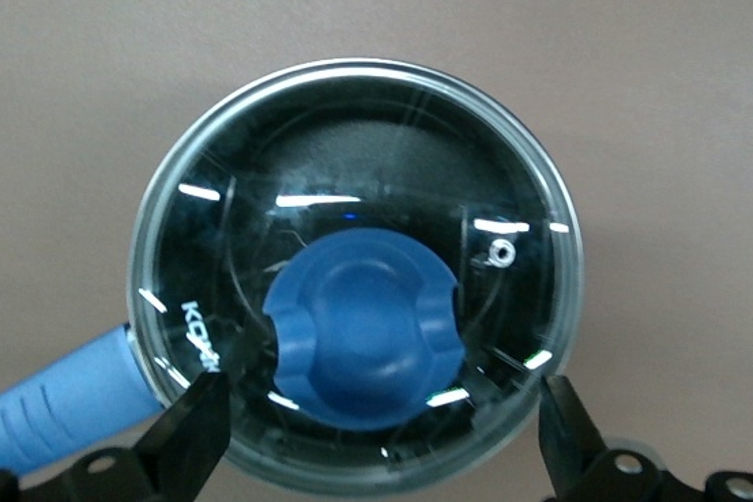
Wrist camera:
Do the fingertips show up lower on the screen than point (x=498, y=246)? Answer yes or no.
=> Yes
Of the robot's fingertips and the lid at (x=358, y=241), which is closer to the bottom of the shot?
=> The robot's fingertips
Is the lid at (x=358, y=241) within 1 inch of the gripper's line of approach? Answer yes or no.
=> No
